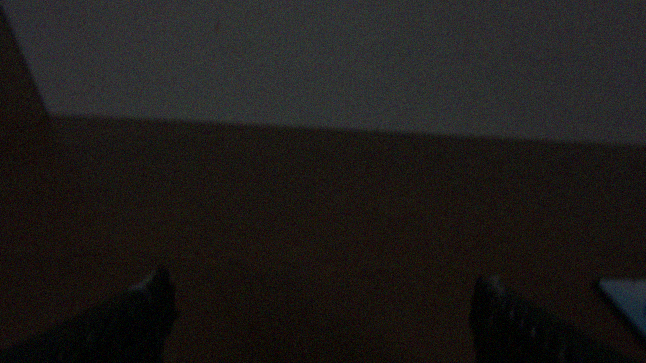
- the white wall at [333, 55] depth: 55.7 cm
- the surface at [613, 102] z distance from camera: 57.6 cm
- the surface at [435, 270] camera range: 32.5 cm
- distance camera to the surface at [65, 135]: 55.4 cm
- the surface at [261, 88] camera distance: 59.0 cm
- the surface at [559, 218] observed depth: 40.6 cm
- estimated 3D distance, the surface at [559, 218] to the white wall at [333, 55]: 41.0 cm
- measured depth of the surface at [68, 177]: 44.4 cm
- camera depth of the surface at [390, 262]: 33.2 cm
